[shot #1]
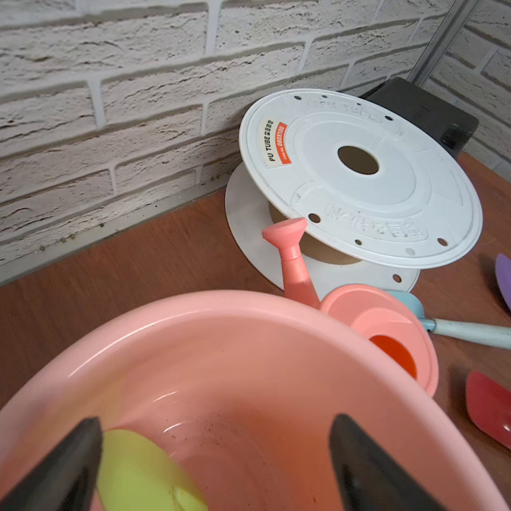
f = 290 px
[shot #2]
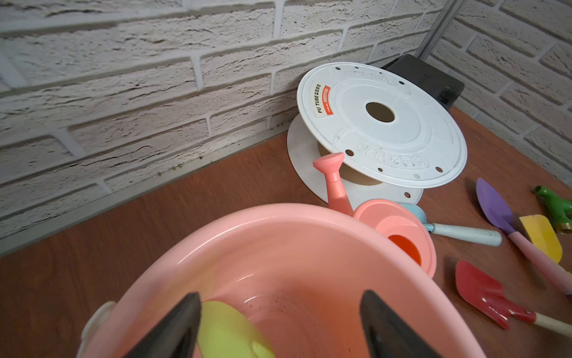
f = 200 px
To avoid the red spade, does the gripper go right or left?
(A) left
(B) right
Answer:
(A) left
